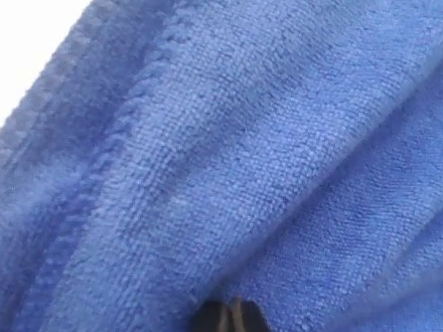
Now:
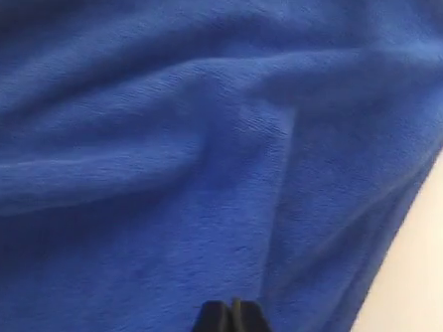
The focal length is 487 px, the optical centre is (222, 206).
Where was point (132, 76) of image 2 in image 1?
out of view
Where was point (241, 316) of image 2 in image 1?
on the gripper
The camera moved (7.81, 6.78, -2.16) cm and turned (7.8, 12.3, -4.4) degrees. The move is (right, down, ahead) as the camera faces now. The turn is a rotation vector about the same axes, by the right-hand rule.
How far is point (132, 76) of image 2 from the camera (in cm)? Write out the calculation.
In image 1: out of view, so can't triangulate
Depth by eye ≈ 18.0 cm
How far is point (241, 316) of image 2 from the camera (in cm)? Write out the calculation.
In image 1: it moves with the camera, so can't triangulate
Depth by eye ≈ 10.5 cm
